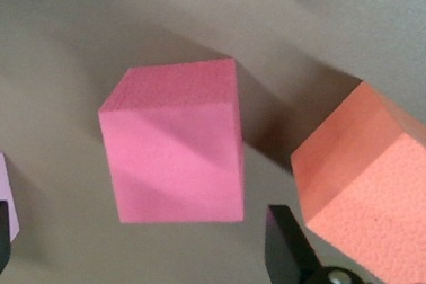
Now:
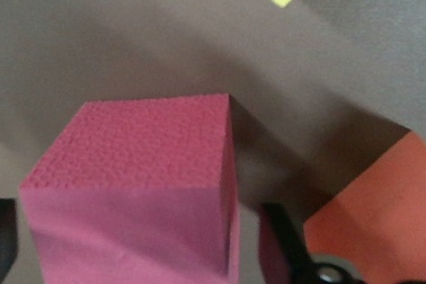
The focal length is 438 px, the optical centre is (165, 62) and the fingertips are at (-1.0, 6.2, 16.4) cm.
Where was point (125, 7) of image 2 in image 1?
out of view
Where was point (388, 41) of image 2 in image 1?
[343, 16]
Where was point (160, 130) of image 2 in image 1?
[188, 79]
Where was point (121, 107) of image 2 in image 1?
[157, 69]
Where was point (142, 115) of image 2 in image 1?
[174, 72]
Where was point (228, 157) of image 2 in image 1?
[235, 97]
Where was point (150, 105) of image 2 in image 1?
[178, 66]
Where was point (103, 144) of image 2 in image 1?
[149, 88]
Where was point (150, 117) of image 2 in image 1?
[180, 73]
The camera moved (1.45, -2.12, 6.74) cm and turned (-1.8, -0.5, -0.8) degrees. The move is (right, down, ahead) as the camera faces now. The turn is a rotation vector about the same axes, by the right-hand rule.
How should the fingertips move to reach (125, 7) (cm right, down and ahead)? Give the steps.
Same point in image 1: out of view, so can't triangulate
Depth ≈ 16.5 cm
Right of the camera = (x - centre x) × depth / focal length = (125 - 165) × 16.5 / 438 = -1.5 cm
Down from the camera = (y - centre y) × depth / focal length = (7 - 62) × 16.5 / 438 = -2.1 cm
Offset = (right, down, depth) - fingertips = (-1.5, -2.1, 16.5) - (-1.0, 6.2, 16.4) = (-0.5, -8.3, 0.1) cm
Between the fingers? no
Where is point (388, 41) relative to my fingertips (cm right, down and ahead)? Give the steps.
Same point in image 1: (343, 16)
Lens distortion: small
Without the rotation = (343, 16) rotated by (1.8, 0.5, 0.8) degrees = (349, 4)
Parallax in x = 349 - 388 = -39 px
Pixels from centre = 349 - 165 = 184 px
Depth = (focal length × move right - pixels from centre × move ahead) / parallax = (438 × 1.45 - 184 × 6.74) / (-39) = (635.1 - 1240.16) / (-39) = -605.06 / (-39) = 15.5 cm
Right of the camera = (x - centre x) × depth / focal length = (388 - 165) × 15.5 / 438 = 7.9 cm
Down from the camera = (y - centre y) × depth / focal length = (41 - 62) × 15.5 / 438 = -0.7 cm
Offset = (right, down, depth) - fingertips = (7.9, -0.7, 15.5) - (-1.0, 6.2, 16.4) = (8.9, -6.9, -0.9) cm
Between the fingers? no
